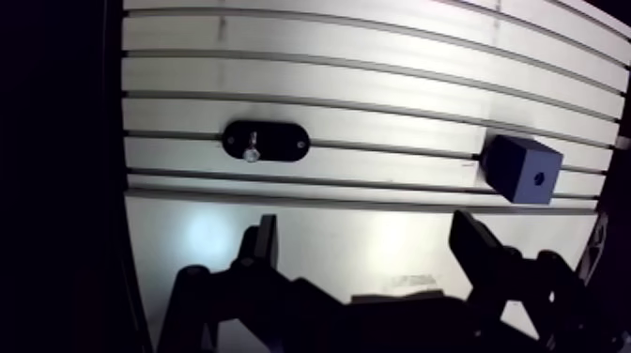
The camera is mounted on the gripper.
From the image, the width of the black oval holder located at 267,141 is estimated at 5 cm.
The camera sees the dark blue cube located at 523,169 at a depth of 39 cm.
In the real world, the longest dimension of the black oval holder located at 267,141 is about 11 cm.
The black oval holder located at 267,141 sits 42 cm from the camera.
